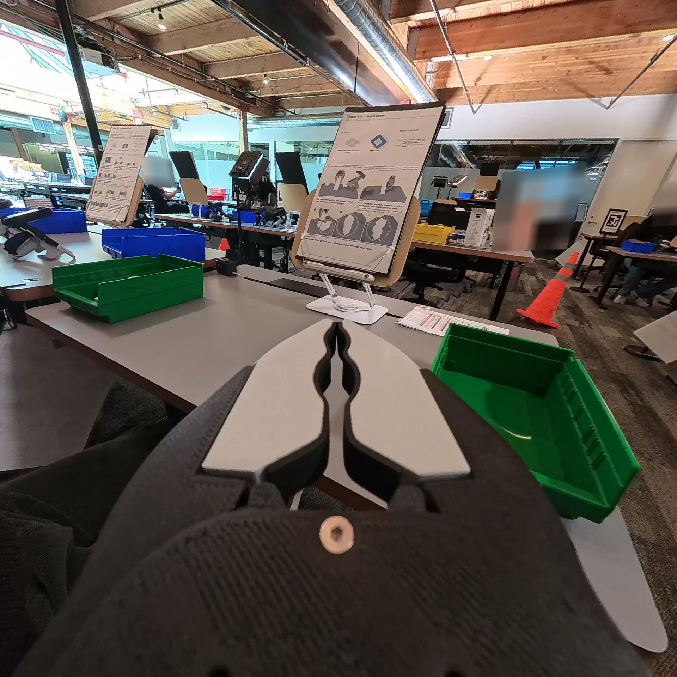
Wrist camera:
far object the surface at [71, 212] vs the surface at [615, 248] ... the surface at [615, 248]
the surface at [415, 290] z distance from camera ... 8 feet
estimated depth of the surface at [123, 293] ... 2 feet
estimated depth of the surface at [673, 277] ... 11 feet
